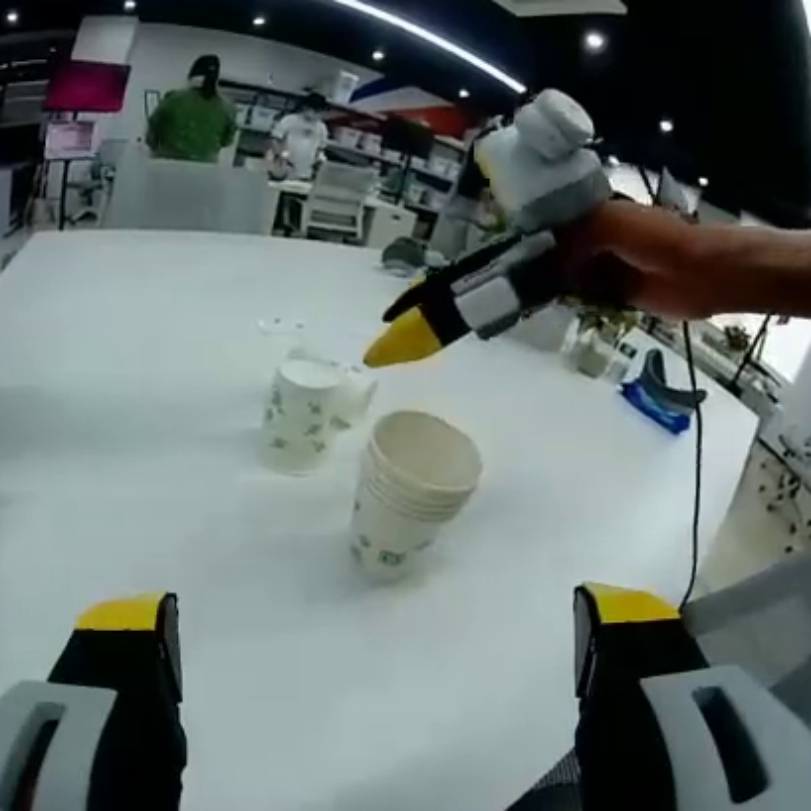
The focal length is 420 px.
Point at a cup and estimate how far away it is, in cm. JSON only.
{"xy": [304, 391], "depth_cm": 32.6}
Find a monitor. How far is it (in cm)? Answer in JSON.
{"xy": [96, 98], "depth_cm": 160.3}
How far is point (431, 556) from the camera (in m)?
0.324
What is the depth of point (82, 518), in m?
0.250
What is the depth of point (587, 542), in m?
0.379
